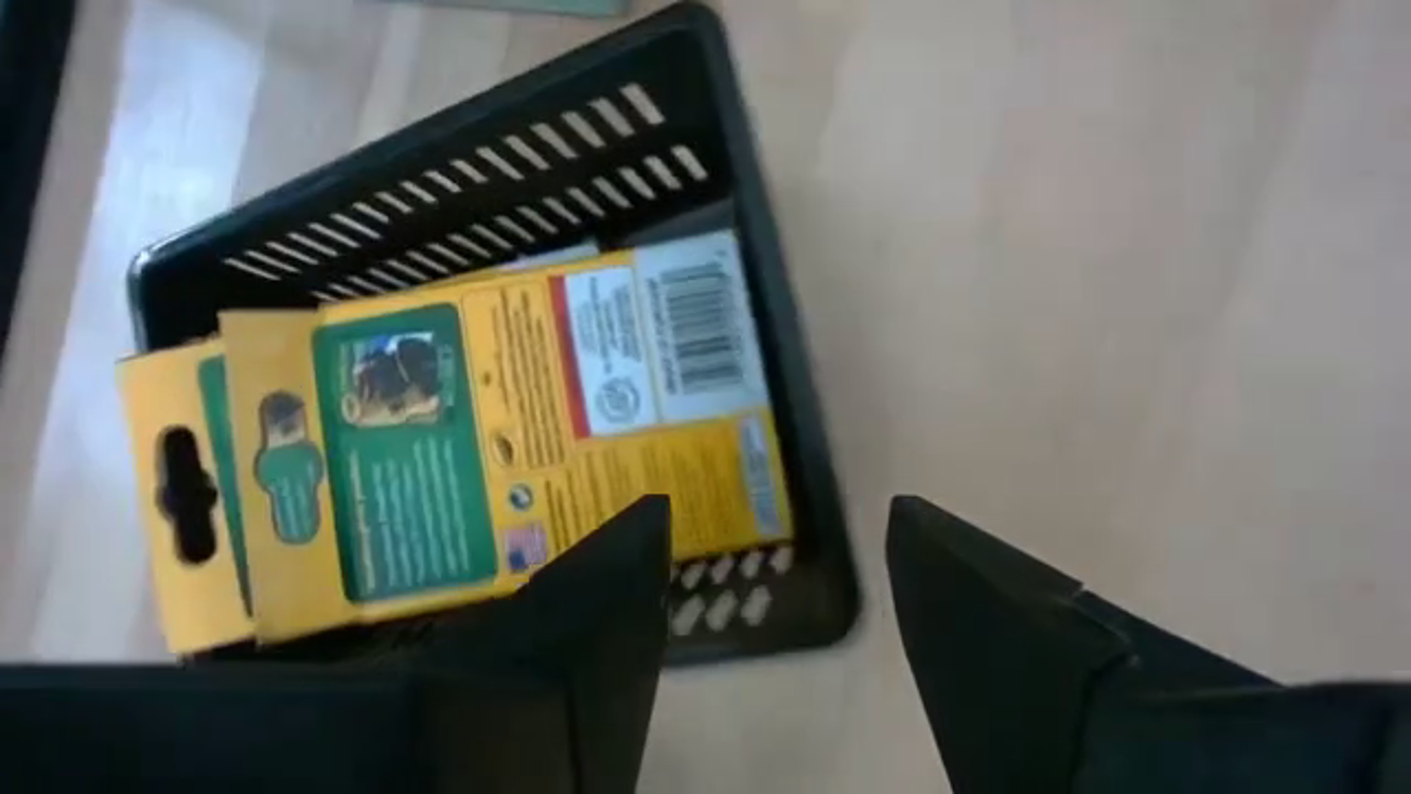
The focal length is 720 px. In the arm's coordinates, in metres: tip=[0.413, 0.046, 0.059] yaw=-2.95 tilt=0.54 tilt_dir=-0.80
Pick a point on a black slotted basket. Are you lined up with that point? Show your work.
Black slotted basket: at (600, 151)
Spot straight below the gripper: (792, 523)
Gap right in the picture ≈ -0.043 m
Gap up in the picture ≈ 0.077 m
Picture right, in the arm's axes = (cos(yaw), sin(yaw)) = (cos(-2.95), sin(-2.95)) = (-0.982, -0.190)
Picture up, in the arm's axes = (-sin(yaw), cos(yaw)) = (0.190, -0.982)
Move = gap right × picture right + gap up × picture up = -0.043 × (-0.982, -0.190) + 0.077 × (0.190, -0.982) = (0.057, -0.067) m
New position = tip + move = (0.413, 0.046) + (0.057, -0.067) = (0.470, -0.021) m
Length of the move = √(0.057² + (-0.067)²) = 0.088 m
Lined up (within 0.02 m)? 0.088 ≥ 0.02, so no
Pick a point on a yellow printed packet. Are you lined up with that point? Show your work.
Yellow printed packet: at (468, 411)
Spot straight below the gripper: (792, 523)
Gap right in the picture ≈ -0.075 m
Gap up in the picture ≈ 0.023 m
Picture right, in the arm's axes = (cos(yaw), sin(yaw)) = (cos(-2.95), sin(-2.95)) = (-0.982, -0.190)
Picture up, in the arm's axes = (-sin(yaw), cos(yaw)) = (0.190, -0.982)
Move = gap right × picture right + gap up × picture up = -0.075 × (-0.982, -0.190) + 0.023 × (0.190, -0.982) = (0.078, -0.008) m
New position = tip + move = (0.413, 0.046) + (0.078, -0.008) = (0.491, 0.038) m
Length of the move = √(0.078² + (-0.008)²) = 0.078 m
Lined up (within 0.02 m)? 0.078 ≥ 0.02, so no
